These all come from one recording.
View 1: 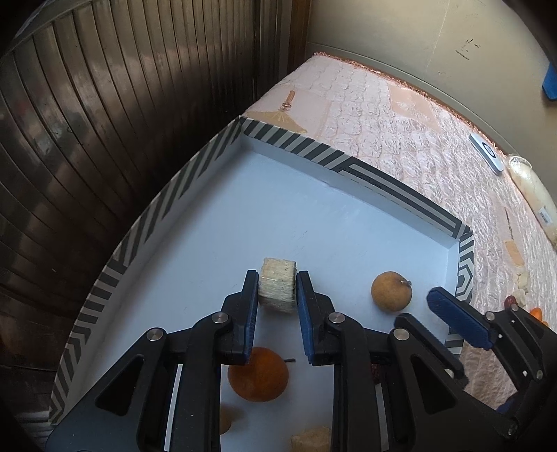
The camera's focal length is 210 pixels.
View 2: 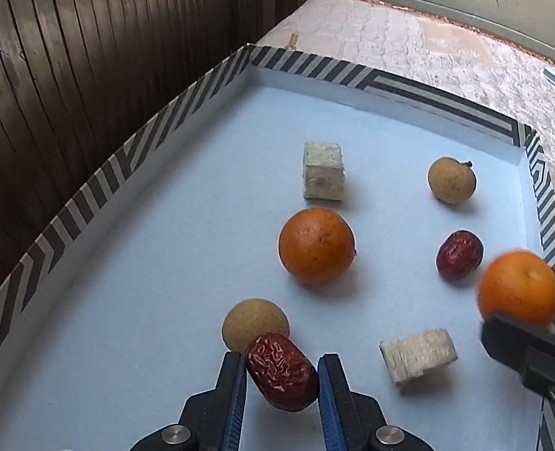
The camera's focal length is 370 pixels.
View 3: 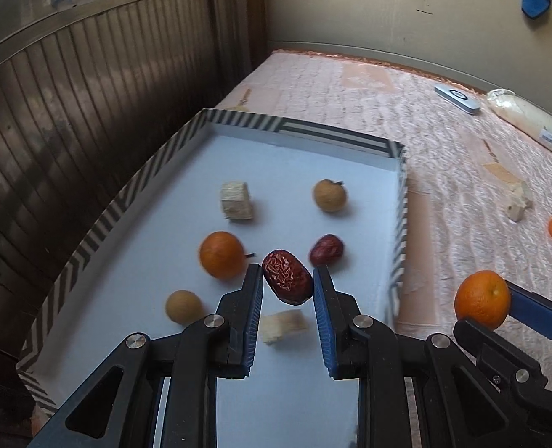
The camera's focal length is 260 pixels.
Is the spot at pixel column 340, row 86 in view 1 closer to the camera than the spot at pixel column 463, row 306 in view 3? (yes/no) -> No.
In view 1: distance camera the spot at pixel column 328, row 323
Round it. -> 0.07 m.
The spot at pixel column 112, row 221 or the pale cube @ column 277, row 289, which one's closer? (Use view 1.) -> The pale cube @ column 277, row 289.
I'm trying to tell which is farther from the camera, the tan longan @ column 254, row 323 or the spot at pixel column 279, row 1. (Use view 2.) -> The spot at pixel column 279, row 1.
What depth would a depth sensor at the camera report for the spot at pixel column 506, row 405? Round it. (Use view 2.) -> 0.13 m.
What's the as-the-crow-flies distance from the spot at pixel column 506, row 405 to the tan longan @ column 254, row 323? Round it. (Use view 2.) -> 0.12 m.
